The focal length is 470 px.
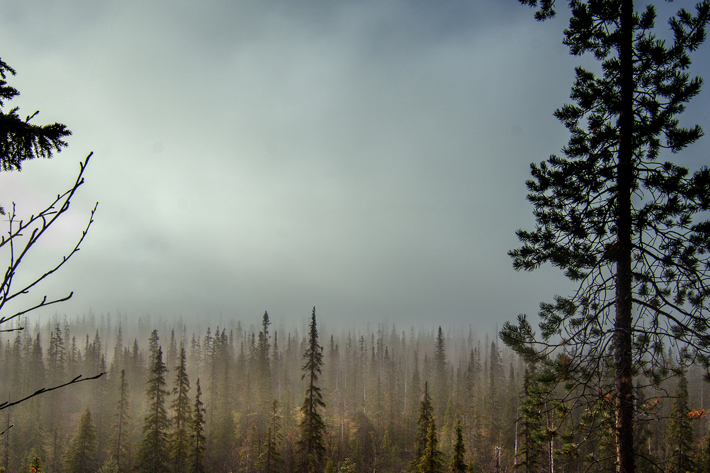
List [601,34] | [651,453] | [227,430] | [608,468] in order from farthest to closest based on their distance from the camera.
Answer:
[227,430]
[651,453]
[601,34]
[608,468]

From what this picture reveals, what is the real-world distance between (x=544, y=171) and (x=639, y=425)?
474 cm

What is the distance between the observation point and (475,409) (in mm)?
63862

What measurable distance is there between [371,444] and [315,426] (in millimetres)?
23420

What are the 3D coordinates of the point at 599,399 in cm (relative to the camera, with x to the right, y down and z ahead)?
(412, 276, 747)

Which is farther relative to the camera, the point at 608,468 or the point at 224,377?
the point at 224,377

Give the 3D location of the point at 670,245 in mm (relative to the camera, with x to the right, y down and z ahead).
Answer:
(5368, 158, 7650)

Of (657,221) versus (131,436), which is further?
(131,436)

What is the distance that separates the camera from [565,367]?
308 inches

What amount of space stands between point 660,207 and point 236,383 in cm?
8038

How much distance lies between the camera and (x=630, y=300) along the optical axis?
24.8ft

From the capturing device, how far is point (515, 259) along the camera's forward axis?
8.52 meters

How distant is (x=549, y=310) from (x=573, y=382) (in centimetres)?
132

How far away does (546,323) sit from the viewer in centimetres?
826

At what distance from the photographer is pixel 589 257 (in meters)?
7.87

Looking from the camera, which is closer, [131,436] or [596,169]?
[596,169]

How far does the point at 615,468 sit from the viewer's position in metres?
7.61

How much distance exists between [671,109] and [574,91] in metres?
1.60

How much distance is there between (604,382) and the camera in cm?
875

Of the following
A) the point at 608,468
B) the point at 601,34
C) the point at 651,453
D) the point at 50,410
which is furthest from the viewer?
the point at 50,410

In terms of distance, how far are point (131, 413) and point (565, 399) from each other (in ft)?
253

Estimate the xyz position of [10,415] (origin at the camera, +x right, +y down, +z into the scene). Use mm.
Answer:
(-41281, 21815, 58124)

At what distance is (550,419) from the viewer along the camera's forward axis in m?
9.54
